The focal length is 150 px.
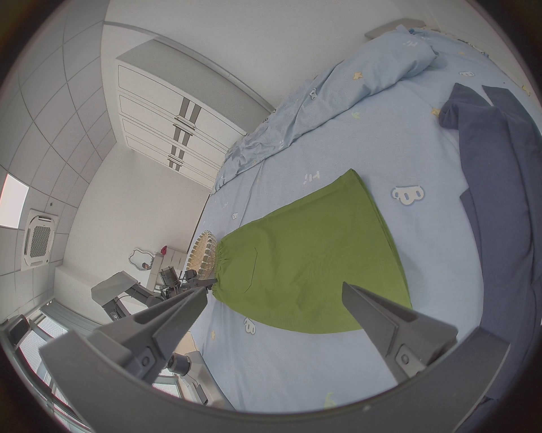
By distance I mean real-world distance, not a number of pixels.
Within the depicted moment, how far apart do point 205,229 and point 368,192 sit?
0.992 m

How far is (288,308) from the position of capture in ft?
0.746

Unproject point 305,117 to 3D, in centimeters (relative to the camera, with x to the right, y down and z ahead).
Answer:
(12.7, -35.7, 45.2)

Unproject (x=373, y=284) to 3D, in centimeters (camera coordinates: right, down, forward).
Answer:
(14.1, 9.2, 16.3)

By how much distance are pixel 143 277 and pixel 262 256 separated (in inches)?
143.90

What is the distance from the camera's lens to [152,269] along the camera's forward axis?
2522 mm

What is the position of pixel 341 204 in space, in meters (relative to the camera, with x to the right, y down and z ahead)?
(0.134, -0.024, 0.255)

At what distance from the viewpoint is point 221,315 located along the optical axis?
16.44 inches

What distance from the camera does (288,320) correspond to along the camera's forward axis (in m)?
0.213

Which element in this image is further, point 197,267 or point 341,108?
point 197,267

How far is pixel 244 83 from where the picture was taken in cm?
114.8

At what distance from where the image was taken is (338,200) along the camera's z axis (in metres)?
0.264

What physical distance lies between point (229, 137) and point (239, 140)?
21.8 centimetres

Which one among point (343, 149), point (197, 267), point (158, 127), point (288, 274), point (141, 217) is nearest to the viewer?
point (288, 274)

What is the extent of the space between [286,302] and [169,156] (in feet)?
7.730

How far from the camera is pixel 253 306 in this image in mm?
284

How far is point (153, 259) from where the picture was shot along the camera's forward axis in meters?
2.567

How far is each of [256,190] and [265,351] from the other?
20.95 inches

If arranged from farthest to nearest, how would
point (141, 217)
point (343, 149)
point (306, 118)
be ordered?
1. point (141, 217)
2. point (306, 118)
3. point (343, 149)

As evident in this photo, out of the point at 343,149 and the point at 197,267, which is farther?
the point at 197,267

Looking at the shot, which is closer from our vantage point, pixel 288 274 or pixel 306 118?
pixel 288 274

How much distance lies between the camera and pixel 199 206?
326.1cm

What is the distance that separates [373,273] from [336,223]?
0.345 feet
